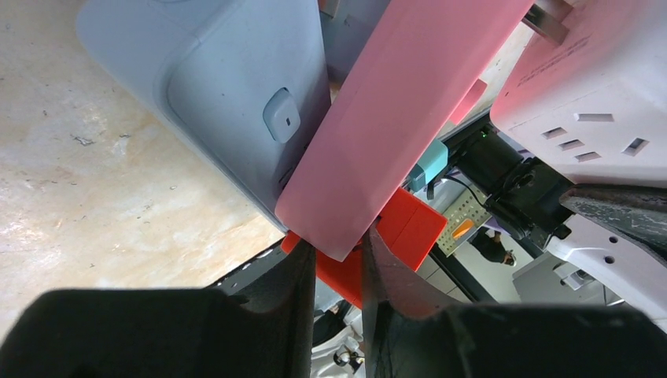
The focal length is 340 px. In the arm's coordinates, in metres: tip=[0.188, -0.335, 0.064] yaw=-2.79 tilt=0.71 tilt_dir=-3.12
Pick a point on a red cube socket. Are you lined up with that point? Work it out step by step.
Red cube socket: pixel (403, 235)
Going straight down, the gripper lands at: (266, 147)
Offset right in the image ≈ 0.024 m
Offset up in the image ≈ -0.005 m
Image right, in the arm's axes = (cos(yaw), sin(yaw)) = (cos(-2.79), sin(-2.79)) = (-0.939, -0.344)
Image up, in the arm's axes = (-sin(yaw), cos(yaw)) = (0.344, -0.939)
Move = offset right × image right + offset up × image up = 0.024 × (-0.939, -0.344) + (-0.005) × (0.344, -0.939) = (-0.024, -0.004) m
Target = tip + move = (0.188, -0.335) + (-0.024, -0.004) = (0.164, -0.339) m
Length of the move = √((-0.024)² + (-0.004)²) = 0.024 m
Lined up (within 0.02 m)? 0.024 ≥ 0.02, so no
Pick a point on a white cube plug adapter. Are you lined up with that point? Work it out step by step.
White cube plug adapter: pixel (582, 102)
Going straight down, the gripper lands at: (266, 147)
Offset right in the image ≈ 0.051 m
Offset up in the image ≈ 0.076 m
Image right, in the arm's axes = (cos(yaw), sin(yaw)) = (cos(-2.79), sin(-2.79)) = (-0.939, -0.344)
Image up, in the arm's axes = (-sin(yaw), cos(yaw)) = (0.344, -0.939)
Move = offset right × image right + offset up × image up = 0.051 × (-0.939, -0.344) + 0.076 × (0.344, -0.939) = (-0.022, -0.089) m
Target = tip + move = (0.188, -0.335) + (-0.022, -0.089) = (0.166, -0.424) m
Length of the move = √((-0.022)² + (-0.089)²) = 0.092 m
Lined up (within 0.02 m)? 0.092 ≥ 0.02, so no
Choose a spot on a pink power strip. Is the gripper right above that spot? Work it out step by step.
Pink power strip: pixel (409, 110)
Going straight down, the gripper lands at: (266, 147)
Offset right in the image ≈ 0.020 m
Offset up in the image ≈ 0.071 m
Image right, in the arm's axes = (cos(yaw), sin(yaw)) = (cos(-2.79), sin(-2.79)) = (-0.939, -0.344)
Image up, in the arm's axes = (-sin(yaw), cos(yaw)) = (0.344, -0.939)
Move = offset right × image right + offset up × image up = 0.020 × (-0.939, -0.344) + 0.071 × (0.344, -0.939) = (0.006, -0.074) m
Target = tip + move = (0.188, -0.335) + (0.006, -0.074) = (0.194, -0.409) m
Length of the move = √(0.006² + (-0.074)²) = 0.074 m
Lined up (within 0.02 m)? 0.074 ≥ 0.02, so no
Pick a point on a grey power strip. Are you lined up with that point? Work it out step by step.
Grey power strip: pixel (228, 94)
Going straight down, the gripper lands at: (266, 147)
Offset right in the image ≈ -0.019 m
Offset up in the image ≈ 0.085 m
Image right, in the arm's axes = (cos(yaw), sin(yaw)) = (cos(-2.79), sin(-2.79)) = (-0.939, -0.344)
Image up, in the arm's axes = (-sin(yaw), cos(yaw)) = (0.344, -0.939)
Move = offset right × image right + offset up × image up = -0.019 × (-0.939, -0.344) + 0.085 × (0.344, -0.939) = (0.047, -0.073) m
Target = tip + move = (0.188, -0.335) + (0.047, -0.073) = (0.235, -0.408) m
Length of the move = √(0.047² + (-0.073)²) = 0.087 m
Lined up (within 0.02 m)? 0.087 ≥ 0.02, so no
